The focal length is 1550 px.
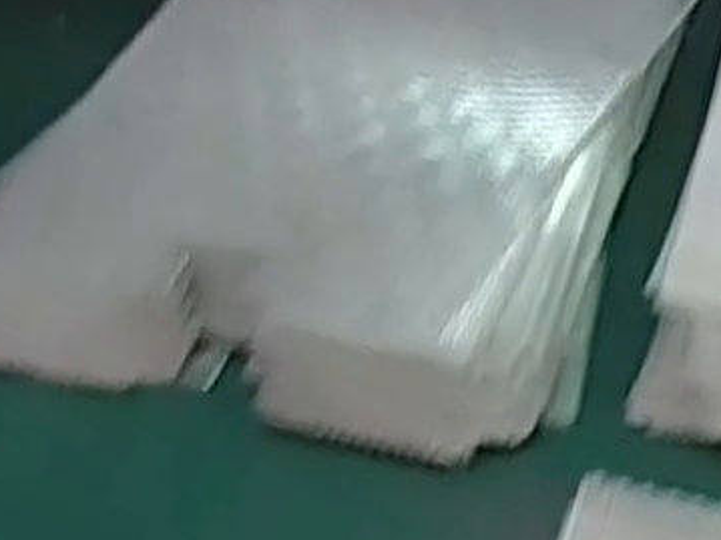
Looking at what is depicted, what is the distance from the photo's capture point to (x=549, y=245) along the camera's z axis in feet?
2.119

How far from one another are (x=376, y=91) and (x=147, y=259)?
0.458 feet

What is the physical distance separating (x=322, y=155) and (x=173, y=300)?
0.094 m

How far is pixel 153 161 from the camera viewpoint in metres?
0.709

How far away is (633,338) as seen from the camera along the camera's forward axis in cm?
68.9

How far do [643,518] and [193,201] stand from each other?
242 millimetres

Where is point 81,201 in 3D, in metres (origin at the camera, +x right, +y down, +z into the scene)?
(-0.126, -0.031, 0.703)

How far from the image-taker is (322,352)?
62.8 cm

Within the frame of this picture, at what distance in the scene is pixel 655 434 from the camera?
634 mm

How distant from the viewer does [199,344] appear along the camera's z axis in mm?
696

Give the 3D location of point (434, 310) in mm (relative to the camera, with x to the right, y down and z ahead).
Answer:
(30, 16, 625)

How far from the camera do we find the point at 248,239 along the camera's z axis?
67.1 centimetres

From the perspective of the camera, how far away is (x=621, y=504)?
1.973 feet

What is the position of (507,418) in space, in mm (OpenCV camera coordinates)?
(59, 60, 622)

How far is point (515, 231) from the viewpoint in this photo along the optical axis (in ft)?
2.141

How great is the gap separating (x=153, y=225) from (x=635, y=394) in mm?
222
